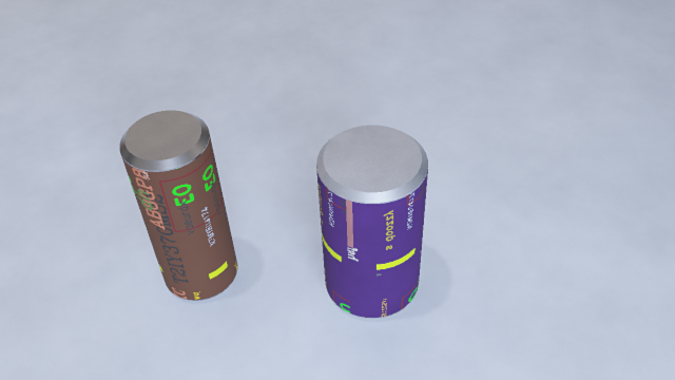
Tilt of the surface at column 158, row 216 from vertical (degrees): 0
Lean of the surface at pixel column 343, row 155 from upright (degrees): 90
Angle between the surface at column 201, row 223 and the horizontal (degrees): 90
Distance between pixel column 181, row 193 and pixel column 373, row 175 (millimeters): 114
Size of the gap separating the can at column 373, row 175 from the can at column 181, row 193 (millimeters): 64
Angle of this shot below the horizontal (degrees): 46
